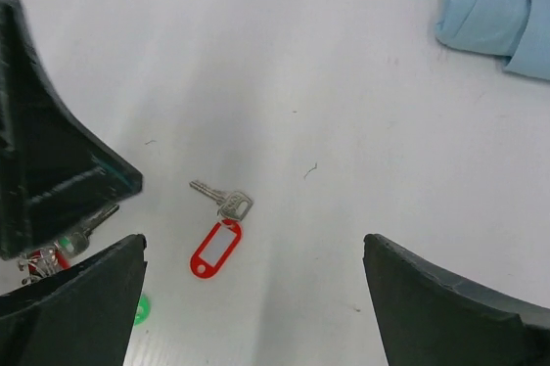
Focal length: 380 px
(1) What's the lateral misalignment of the red tag at pixel 223,238 relative to the jaws in cm?
Solution: It comes to 2.4 cm left.
(2) How much more must the gripper move forward for its fingers to be level with the red tag at pixel 223,238 in cm?
Solution: Close to 7.5 cm.
